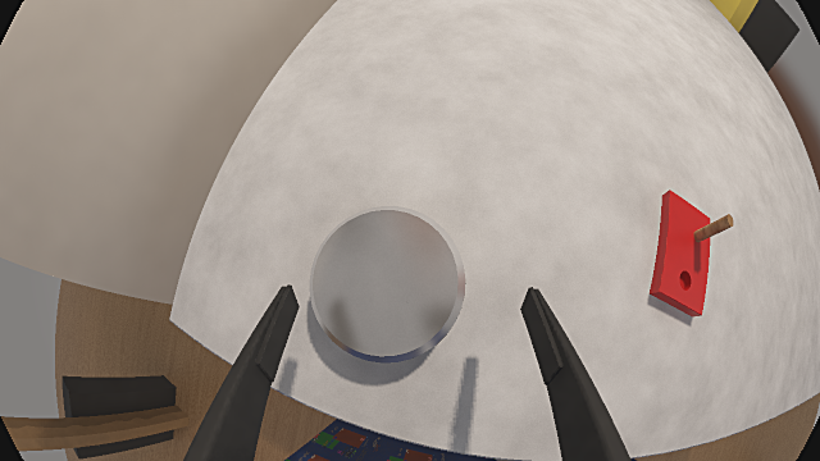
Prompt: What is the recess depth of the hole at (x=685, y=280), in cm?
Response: 0.7 centimetres.

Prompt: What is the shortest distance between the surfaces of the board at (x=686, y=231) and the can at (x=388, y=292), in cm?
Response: 14.3 centimetres.

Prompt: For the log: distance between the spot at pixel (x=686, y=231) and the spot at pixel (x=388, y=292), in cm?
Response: 22.9 centimetres.

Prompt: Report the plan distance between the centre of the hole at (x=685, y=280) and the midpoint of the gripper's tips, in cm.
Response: 20.0 centimetres.

